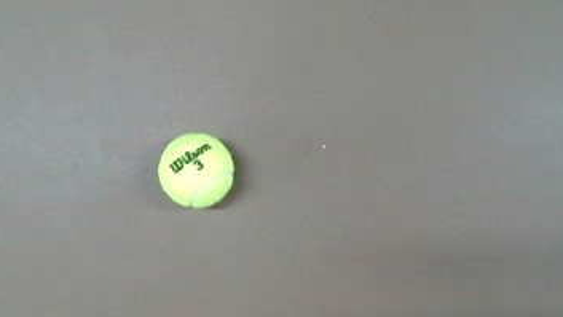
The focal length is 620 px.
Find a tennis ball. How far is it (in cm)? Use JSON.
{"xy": [196, 164], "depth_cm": 54.2}
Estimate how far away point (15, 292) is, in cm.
62.0
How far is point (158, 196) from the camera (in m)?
0.61
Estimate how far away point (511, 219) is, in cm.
59.7
